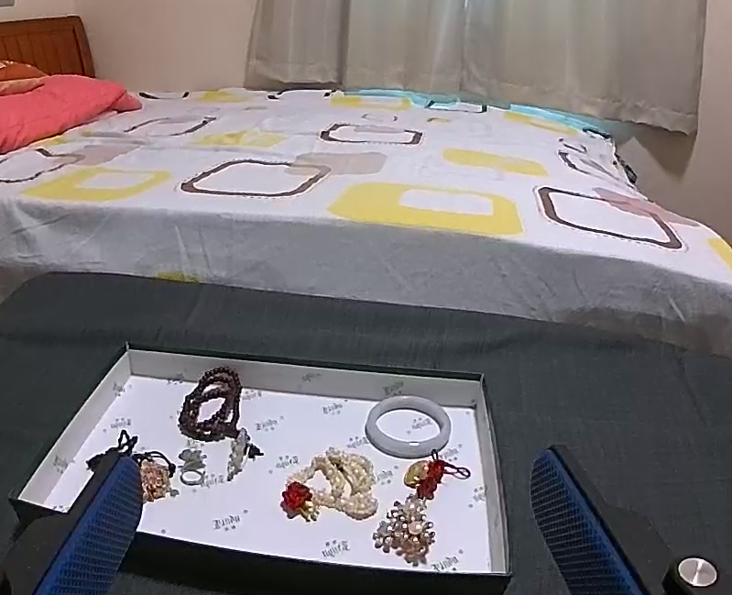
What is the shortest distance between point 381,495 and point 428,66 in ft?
5.745

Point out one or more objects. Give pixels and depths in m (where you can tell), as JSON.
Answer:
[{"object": "pale jade bangle", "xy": [409, 425]}, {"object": "red knot charm", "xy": [429, 476], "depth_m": 0.399}, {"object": "shallow black tray", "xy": [294, 590], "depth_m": 0.306}, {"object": "red flower", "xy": [297, 498], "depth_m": 0.371}, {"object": "ring", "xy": [193, 478]}, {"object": "dark bead bracelet", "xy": [209, 404]}]

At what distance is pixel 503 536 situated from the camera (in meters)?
0.323

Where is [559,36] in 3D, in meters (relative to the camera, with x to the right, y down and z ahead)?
(0.669, -0.892, 1.698)

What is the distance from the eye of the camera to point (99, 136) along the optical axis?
130.6cm

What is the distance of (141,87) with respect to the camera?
2150 mm

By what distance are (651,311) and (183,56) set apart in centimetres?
205.6

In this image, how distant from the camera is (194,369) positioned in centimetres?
49.0

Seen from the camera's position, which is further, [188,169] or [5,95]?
[5,95]

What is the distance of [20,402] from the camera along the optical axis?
1.462ft

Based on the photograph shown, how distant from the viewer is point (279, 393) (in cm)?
48.8

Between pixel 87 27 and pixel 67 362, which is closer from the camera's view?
pixel 67 362

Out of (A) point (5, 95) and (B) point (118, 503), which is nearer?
(B) point (118, 503)

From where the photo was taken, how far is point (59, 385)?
1.557 ft

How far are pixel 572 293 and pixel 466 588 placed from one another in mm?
444

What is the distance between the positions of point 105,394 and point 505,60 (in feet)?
5.780

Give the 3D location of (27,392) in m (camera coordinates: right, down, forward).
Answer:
(-0.319, 0.089, 0.457)

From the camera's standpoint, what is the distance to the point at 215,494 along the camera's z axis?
1.231 feet
